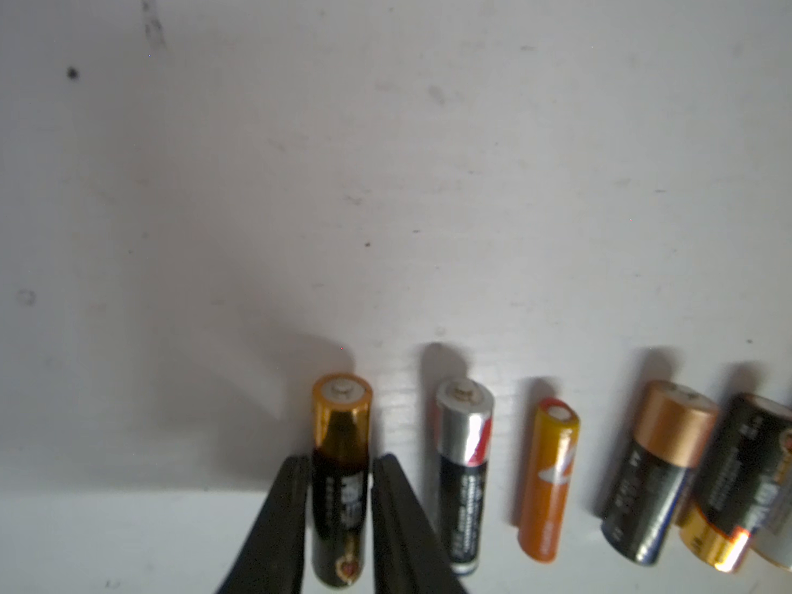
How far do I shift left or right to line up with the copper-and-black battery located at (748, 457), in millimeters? 115 millimeters right
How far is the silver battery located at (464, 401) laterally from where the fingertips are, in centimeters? 2.9 centimeters right
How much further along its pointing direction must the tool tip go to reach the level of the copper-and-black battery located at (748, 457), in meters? around 0.006 meters
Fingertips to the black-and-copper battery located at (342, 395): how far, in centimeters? around 2.6 centimeters
